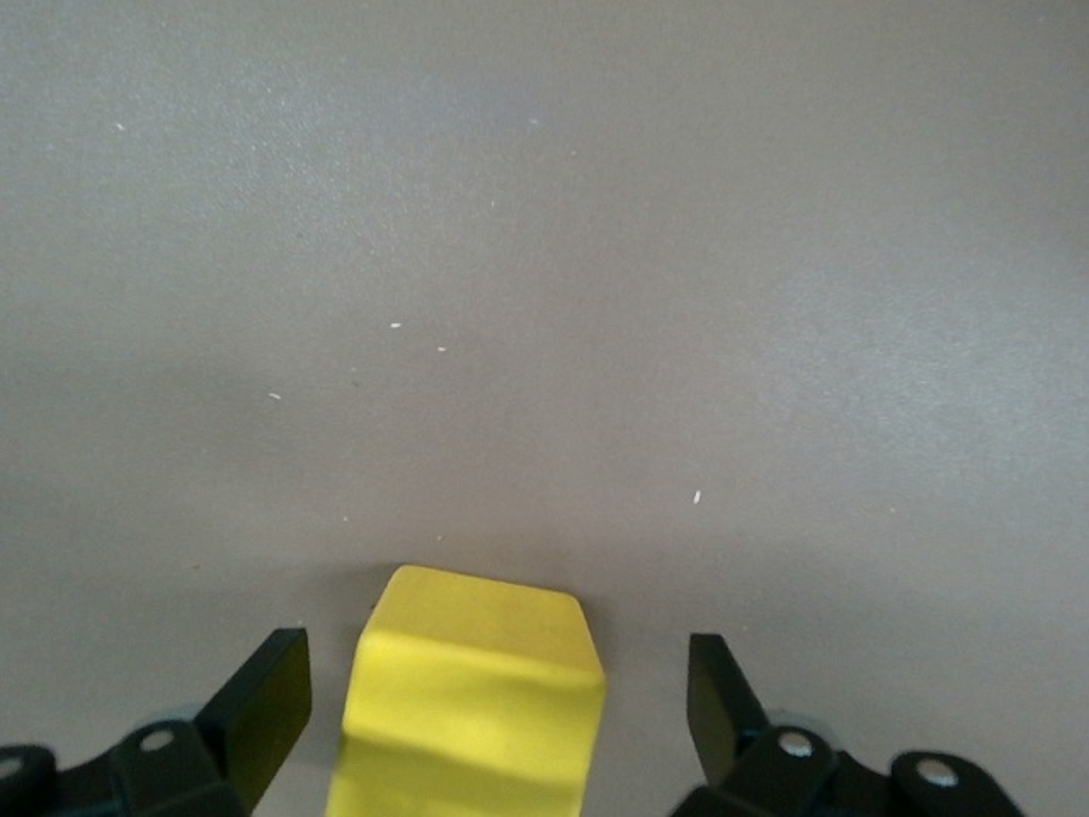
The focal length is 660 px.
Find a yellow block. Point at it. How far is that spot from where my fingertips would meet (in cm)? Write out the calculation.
Where the fingertips would meet: pixel (505, 650), depth ~ 16.4 cm
Yellow block: pixel (473, 705), depth ~ 12.5 cm
Forward = object depth - fingertip depth = 12.5 - 16.4 = -3.9 cm
Right of the fingertips ~ -0.3 cm
Down from the fingertips ~ -0.4 cm
Straight-line distance = sqrt(forward**2 + right**2 + down**2) = sqrt((-3.9)**2 + (-0.3)**2 + (-0.4)**2) = 3.9 cm
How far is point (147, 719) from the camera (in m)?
0.166
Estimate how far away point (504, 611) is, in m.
0.152
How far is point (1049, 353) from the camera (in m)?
0.180
